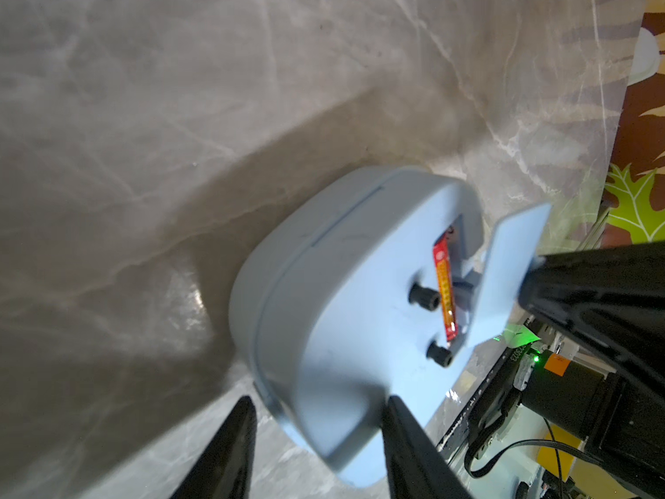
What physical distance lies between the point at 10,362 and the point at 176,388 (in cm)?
4.0

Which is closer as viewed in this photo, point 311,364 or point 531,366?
point 311,364

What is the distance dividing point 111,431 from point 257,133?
0.295ft

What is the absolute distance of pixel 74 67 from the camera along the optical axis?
2.27 inches

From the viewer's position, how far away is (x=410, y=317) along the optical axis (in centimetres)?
9.2

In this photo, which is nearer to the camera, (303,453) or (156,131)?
(156,131)

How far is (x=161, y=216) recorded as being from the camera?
0.075m

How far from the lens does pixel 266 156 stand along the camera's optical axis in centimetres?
9.0

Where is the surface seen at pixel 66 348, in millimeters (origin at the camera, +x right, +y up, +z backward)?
(-65, -22, -68)

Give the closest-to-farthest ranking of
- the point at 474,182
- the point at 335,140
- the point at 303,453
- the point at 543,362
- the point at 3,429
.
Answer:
the point at 3,429 → the point at 335,140 → the point at 303,453 → the point at 474,182 → the point at 543,362

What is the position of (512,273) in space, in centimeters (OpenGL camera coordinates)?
(5.6, -0.7, -9.5)

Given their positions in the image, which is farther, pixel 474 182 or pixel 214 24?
pixel 474 182

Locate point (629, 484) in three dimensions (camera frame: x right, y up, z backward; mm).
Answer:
(233, -173, -246)

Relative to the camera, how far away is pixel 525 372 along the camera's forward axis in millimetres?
314

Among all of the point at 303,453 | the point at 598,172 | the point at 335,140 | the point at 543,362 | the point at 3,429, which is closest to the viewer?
the point at 3,429

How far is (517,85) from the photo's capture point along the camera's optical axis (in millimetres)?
186

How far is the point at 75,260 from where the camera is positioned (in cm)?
6.5

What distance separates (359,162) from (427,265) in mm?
47

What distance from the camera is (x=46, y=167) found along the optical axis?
58mm

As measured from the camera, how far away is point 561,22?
7.99 inches

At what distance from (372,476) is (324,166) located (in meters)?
0.102

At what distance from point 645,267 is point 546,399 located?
0.293 metres

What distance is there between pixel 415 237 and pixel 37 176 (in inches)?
3.50
